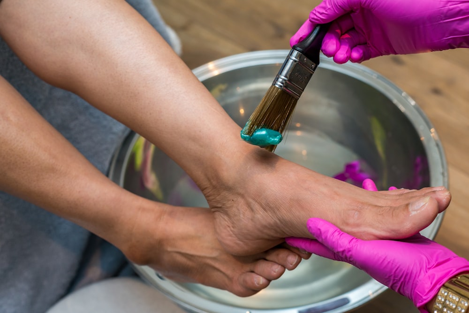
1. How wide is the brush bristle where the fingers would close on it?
roughly 0.033m
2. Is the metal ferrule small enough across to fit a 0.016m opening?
no
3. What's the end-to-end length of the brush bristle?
roughly 0.052m
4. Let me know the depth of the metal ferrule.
roughly 0.623m
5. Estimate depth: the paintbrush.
roughly 0.628m
